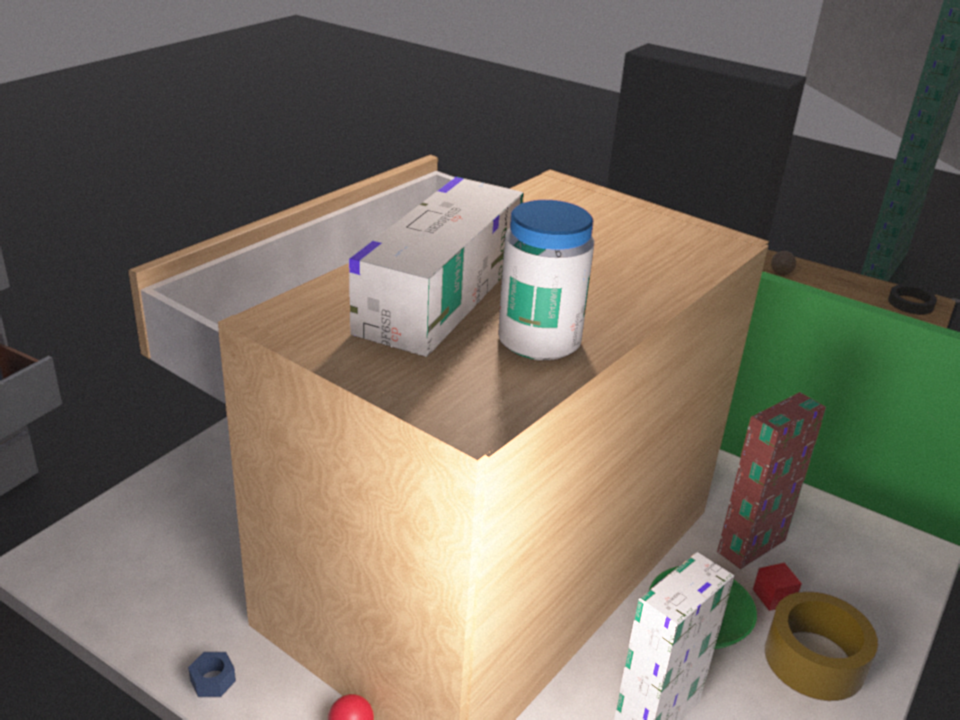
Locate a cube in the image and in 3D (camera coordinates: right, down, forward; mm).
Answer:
[775,584], at (323, 246, 1058)

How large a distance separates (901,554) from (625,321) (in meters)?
0.55

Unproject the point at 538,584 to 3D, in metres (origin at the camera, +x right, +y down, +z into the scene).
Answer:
(0.051, 0.197, 0.847)

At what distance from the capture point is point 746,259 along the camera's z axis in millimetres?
977

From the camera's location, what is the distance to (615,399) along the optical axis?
0.83 m

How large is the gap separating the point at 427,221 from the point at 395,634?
35.8 cm

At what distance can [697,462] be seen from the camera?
1.10 m

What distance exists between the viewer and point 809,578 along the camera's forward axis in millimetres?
1117

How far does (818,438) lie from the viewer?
142.5cm

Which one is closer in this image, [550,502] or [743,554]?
[550,502]

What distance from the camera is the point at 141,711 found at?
1.96 m

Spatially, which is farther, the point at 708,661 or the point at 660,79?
the point at 660,79

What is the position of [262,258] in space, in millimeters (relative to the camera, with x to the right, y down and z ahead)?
(-232, -108, 1033)

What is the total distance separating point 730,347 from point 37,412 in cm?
179.6

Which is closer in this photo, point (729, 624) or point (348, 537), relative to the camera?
point (348, 537)

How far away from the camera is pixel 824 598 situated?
1025mm

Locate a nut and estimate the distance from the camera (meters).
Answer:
[212,683], 0.922 meters

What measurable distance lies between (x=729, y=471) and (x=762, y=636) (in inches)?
11.13

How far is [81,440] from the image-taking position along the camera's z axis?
2.68 m
